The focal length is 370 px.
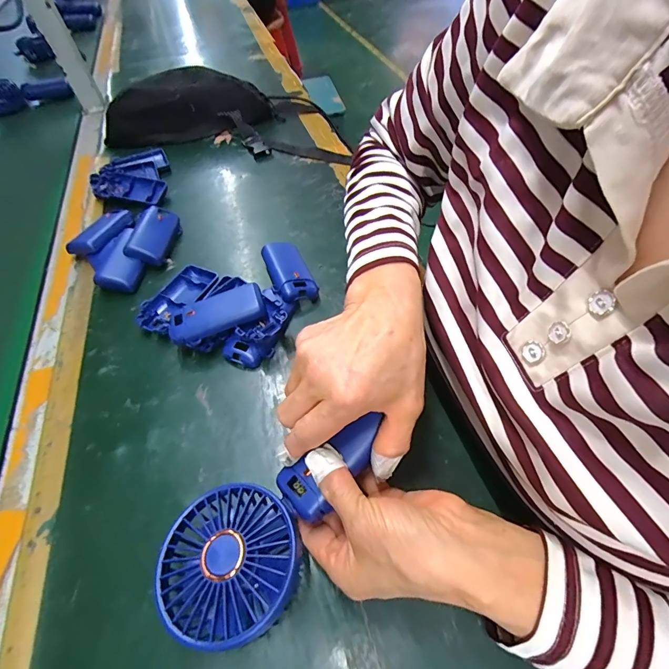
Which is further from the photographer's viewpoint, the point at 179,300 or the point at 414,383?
the point at 179,300

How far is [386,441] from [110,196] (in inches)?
21.10

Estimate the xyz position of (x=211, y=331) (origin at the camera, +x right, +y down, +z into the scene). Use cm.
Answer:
(-11.7, -0.3, 35.4)

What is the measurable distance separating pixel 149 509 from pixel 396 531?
200mm

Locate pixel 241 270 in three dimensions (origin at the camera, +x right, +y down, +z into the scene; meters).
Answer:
(-0.112, -0.077, 0.447)

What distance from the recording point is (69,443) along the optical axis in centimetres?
32.1

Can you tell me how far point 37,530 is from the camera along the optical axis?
27.7 centimetres

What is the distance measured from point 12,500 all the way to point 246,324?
230 millimetres

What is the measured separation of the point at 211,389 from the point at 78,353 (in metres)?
0.153

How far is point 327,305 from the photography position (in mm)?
407

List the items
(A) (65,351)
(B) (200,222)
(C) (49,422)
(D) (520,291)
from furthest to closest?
(B) (200,222), (A) (65,351), (C) (49,422), (D) (520,291)

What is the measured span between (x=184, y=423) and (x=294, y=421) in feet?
0.461

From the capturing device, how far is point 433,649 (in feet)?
0.752

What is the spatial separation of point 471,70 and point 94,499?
0.409 metres

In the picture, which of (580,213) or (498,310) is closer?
(580,213)

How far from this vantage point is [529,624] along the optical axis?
17.8 centimetres

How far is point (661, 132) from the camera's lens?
5.61 inches

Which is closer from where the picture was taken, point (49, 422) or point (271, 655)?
point (271, 655)

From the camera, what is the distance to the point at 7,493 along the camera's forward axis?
0.979 ft

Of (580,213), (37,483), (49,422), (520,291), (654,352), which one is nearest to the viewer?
(654,352)

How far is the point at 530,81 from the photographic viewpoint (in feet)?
0.604

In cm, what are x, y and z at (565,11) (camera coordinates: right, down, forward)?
(10.5, -14.7, 16.9)

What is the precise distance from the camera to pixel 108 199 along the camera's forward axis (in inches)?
21.39
